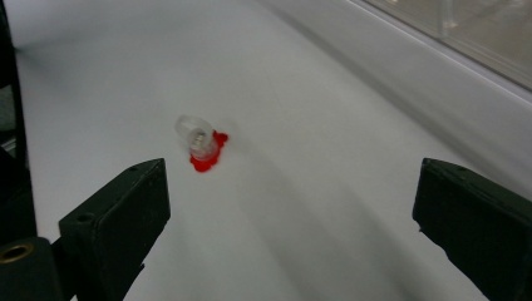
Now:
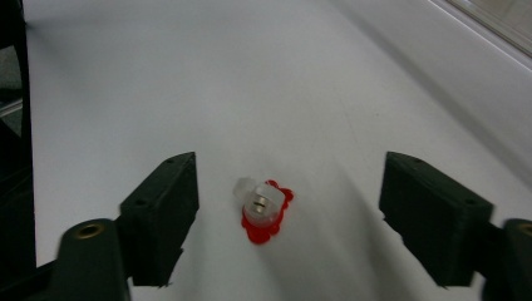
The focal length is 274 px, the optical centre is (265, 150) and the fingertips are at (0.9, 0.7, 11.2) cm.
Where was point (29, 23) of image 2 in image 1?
[18, 47]
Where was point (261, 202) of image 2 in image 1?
[200, 138]
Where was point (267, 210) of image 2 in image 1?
[204, 142]
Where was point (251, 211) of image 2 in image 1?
[193, 145]
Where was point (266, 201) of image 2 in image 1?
[203, 137]
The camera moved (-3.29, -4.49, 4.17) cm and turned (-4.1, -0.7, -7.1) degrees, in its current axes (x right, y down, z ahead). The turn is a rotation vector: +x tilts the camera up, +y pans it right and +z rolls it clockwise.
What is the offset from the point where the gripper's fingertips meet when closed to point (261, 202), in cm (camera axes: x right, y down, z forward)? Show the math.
In image 1: (200, 138)
Lens distortion: small
Corrected for the turn = (200, 138) rotated by (4.1, 0.7, 7.1) degrees = (206, 111)
Parallax in y = 111 - 202 = -91 px
Pixels from centre = 111 - 150 = -39 px
Depth = (focal length * move down - pixels from centre * move ahead) / parallax = (274 * (-4.49) - (-39) * 4.17) / (-91) = (-1230.26 - (-162.63)) / (-91) = -1067.63 / (-91) = 11.7 cm
Right of the camera = (x - centre x) * depth / focal length = (261 - 265) * 11.7 / 274 = -0.2 cm
Down from the camera = (y - centre y) * depth / focal length = (202 - 150) * 11.7 / 274 = 2.2 cm
Offset = (right, down, depth) - fingertips = (-0.2, 2.2, 11.7) - (0.9, 0.7, 11.2) = (-1.1, 1.5, 0.5) cm
Between the fingers? maybe
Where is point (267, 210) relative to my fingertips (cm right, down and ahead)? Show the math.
In image 1: (204, 142)
Lens distortion: small
Corrected for the turn = (204, 142) rotated by (4.1, 0.7, 7.1) degrees = (210, 115)
Parallax in y = 115 - 210 = -95 px
Pixels from centre = 115 - 150 = -35 px
Depth = (focal length * move down - pixels from centre * move ahead) / parallax = (274 * (-4.49) - (-35) * 4.17) / (-95) = (-1230.26 - (-145.95)) / (-95) = -1084.31 / (-95) = 11.4 cm
Right of the camera = (x - centre x) * depth / focal length = (267 - 265) * 11.4 / 274 = 0.1 cm
Down from the camera = (y - centre y) * depth / focal length = (210 - 150) * 11.4 / 274 = 2.5 cm
Offset = (right, down, depth) - fingertips = (0.1, 2.5, 11.4) - (0.9, 0.7, 11.2) = (-0.8, 1.8, 0.2) cm
Between the fingers? no
